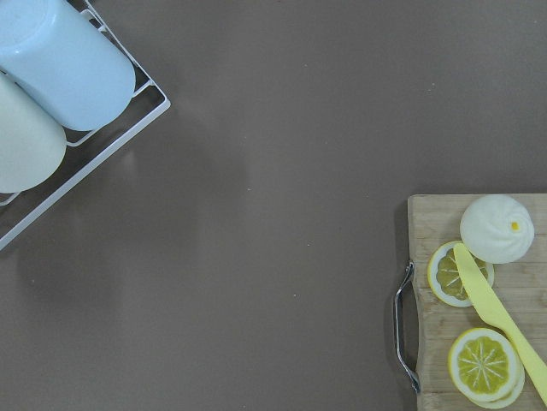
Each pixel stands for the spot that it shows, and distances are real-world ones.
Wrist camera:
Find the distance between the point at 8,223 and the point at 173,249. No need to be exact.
Going straight from the point at 8,223 to the point at 173,249 covers 16 cm.
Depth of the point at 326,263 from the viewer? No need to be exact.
In this image, the depth of the point at 326,263 is roughly 37 cm.
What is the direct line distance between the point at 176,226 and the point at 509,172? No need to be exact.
A string stretched from the point at 176,226 to the point at 509,172 would measure 33 cm.
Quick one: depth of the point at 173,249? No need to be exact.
From the lens, the point at 173,249 is about 38 cm away.
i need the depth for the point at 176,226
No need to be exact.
The camera is separated from the point at 176,226 by 38 cm.
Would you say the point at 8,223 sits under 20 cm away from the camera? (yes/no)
No.
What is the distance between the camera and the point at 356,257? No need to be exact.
The distance between the camera and the point at 356,257 comes out to 38 cm.
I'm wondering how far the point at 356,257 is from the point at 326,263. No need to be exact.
The straight-line distance between the point at 326,263 and the point at 356,257 is 3 cm.
